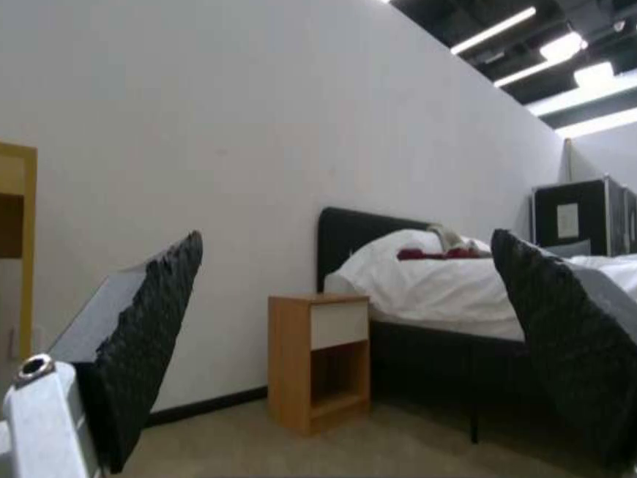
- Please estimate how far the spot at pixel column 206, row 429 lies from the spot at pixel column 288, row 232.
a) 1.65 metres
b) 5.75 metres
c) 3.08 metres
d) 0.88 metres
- d)
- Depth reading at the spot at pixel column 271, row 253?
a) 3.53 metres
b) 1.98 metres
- b)
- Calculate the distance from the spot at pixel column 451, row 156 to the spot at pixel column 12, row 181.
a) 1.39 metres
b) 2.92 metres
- b)
